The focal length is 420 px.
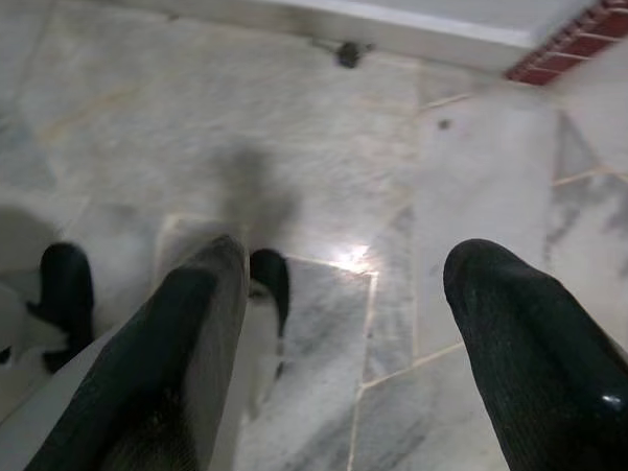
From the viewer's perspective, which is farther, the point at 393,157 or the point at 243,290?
the point at 393,157

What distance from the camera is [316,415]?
24.96 inches

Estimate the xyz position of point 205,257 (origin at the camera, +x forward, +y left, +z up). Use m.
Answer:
(0.083, 0.021, -0.004)

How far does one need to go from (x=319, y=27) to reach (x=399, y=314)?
42.4 cm

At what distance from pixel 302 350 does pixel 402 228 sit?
0.766 ft

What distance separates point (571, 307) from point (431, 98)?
617 millimetres

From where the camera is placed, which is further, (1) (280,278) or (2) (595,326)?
(1) (280,278)

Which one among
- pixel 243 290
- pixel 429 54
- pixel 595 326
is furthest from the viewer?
pixel 429 54

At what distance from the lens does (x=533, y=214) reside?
63.4cm

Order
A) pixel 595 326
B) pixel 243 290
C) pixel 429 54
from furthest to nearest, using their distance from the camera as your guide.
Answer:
1. pixel 429 54
2. pixel 243 290
3. pixel 595 326

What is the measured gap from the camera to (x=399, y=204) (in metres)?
0.63

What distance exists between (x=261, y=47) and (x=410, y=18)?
8.63 inches

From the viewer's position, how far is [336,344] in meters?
0.63

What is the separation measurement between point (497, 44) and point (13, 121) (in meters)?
0.70

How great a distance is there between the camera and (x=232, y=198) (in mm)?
634

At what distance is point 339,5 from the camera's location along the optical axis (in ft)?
1.75

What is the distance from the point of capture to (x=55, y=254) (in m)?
0.62

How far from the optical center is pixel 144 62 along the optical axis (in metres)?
0.63

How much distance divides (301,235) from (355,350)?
18.8cm

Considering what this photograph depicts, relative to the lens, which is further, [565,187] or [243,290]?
[565,187]

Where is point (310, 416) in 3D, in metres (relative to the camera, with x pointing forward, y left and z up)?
(0.634, 0.005, -0.268)

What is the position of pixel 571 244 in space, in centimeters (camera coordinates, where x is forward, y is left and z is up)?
(63.6, -38.3, -1.4)

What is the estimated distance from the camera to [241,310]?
97 mm
